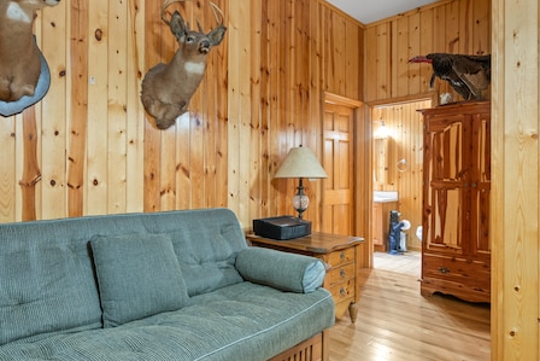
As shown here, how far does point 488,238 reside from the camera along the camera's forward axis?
10.9 feet

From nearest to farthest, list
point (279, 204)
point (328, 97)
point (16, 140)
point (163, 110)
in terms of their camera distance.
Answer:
point (16, 140), point (163, 110), point (279, 204), point (328, 97)

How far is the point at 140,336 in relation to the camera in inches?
56.1

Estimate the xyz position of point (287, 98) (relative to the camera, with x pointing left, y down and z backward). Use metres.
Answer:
(-0.15, -0.77, -3.48)

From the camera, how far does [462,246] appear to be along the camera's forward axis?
11.4 feet

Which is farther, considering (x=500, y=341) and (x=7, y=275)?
(x=500, y=341)

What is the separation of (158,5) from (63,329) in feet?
6.71

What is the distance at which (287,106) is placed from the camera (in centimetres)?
348

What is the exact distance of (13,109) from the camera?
1.74 metres

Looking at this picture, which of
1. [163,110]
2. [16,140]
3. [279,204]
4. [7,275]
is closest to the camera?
[7,275]

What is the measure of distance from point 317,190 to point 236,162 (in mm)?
1227

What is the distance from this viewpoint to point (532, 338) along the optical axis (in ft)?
5.87

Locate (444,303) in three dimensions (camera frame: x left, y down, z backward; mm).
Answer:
(-1551, 1115, -3441)

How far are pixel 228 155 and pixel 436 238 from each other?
219 cm

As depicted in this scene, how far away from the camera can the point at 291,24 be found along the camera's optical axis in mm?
3530

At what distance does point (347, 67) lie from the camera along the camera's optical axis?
14.2ft

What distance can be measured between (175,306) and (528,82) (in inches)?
78.4

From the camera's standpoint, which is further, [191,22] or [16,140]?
[191,22]

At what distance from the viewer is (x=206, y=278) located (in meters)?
2.13

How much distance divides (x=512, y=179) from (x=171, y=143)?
194cm

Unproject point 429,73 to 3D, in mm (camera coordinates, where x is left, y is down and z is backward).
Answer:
(-1679, -1142, -4106)

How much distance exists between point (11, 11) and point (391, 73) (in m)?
3.87
